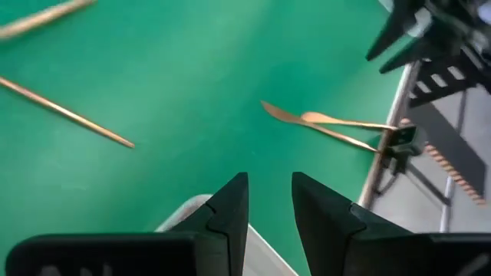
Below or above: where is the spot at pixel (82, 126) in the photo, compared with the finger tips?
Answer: above
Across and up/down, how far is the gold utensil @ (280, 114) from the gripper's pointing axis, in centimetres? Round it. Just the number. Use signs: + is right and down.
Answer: +3, +3
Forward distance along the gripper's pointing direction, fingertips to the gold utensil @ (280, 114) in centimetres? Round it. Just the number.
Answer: 23
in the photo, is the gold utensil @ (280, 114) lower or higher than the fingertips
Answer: higher
